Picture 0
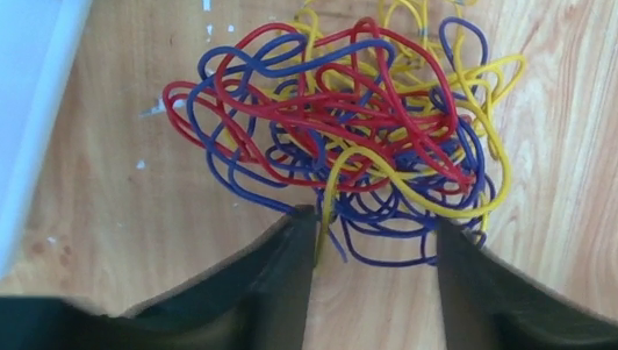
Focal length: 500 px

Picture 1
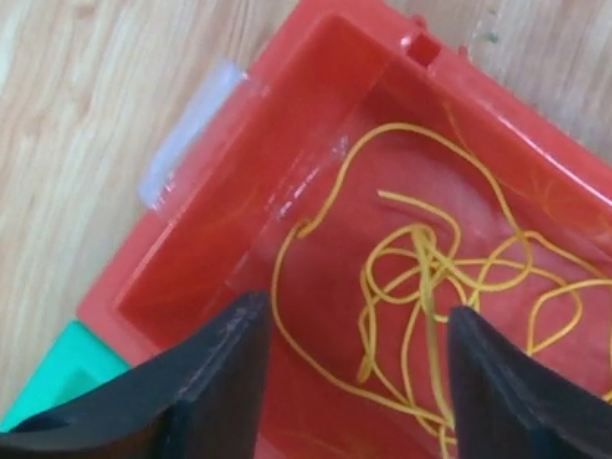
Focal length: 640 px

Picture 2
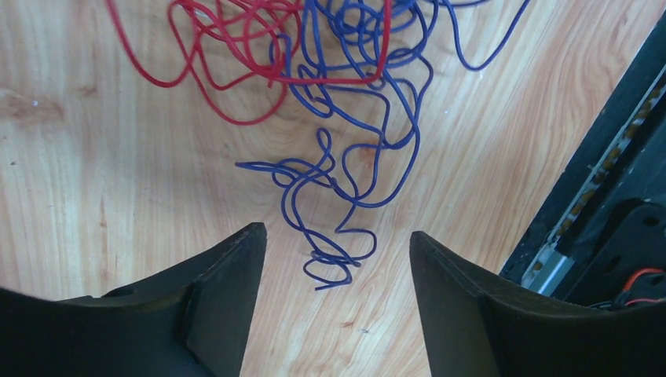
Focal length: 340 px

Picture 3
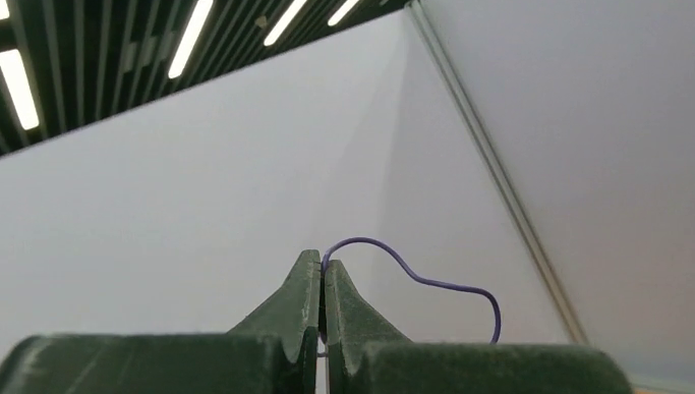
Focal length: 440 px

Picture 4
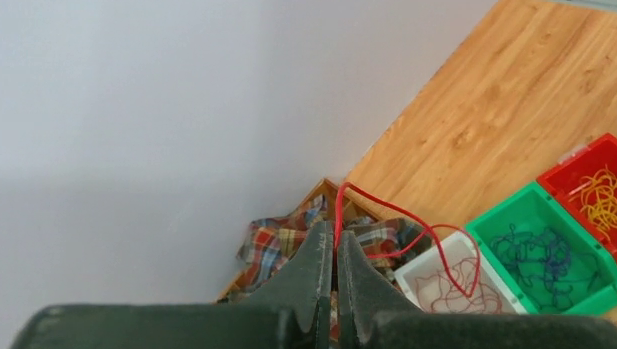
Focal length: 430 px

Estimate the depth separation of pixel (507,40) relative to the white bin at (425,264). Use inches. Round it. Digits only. 9
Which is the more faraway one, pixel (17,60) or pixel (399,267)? pixel (399,267)
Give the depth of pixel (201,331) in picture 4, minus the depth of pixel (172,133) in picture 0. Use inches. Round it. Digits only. -7
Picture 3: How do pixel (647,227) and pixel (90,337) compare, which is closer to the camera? pixel (90,337)
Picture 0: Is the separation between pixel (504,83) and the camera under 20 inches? yep
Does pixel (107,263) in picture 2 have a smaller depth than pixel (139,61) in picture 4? yep
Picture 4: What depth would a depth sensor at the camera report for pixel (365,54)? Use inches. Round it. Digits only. 30
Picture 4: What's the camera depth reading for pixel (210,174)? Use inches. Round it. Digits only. 27
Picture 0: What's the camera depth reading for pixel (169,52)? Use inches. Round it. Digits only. 8
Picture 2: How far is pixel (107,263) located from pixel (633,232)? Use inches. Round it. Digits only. 13
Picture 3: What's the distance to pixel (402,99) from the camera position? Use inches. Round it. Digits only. 36
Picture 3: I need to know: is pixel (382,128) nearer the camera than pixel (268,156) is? nope
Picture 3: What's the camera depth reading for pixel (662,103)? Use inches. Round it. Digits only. 29
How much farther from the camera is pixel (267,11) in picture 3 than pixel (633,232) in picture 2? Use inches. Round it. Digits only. 129
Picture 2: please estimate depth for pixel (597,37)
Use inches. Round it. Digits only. 7
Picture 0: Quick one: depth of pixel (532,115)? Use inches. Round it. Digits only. 8
